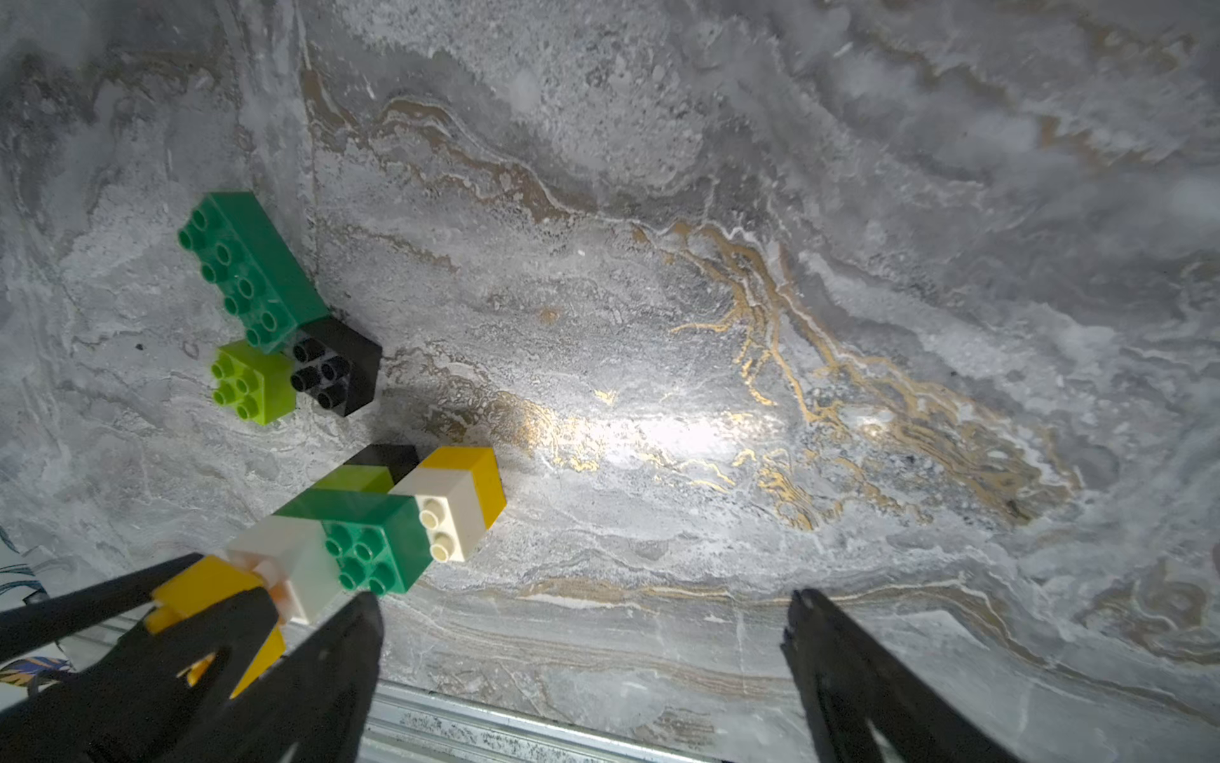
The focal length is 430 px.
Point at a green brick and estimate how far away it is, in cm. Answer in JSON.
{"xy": [235, 242], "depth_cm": 19.2}
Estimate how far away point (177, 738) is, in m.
0.143
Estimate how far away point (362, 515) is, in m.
0.173
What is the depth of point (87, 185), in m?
0.236
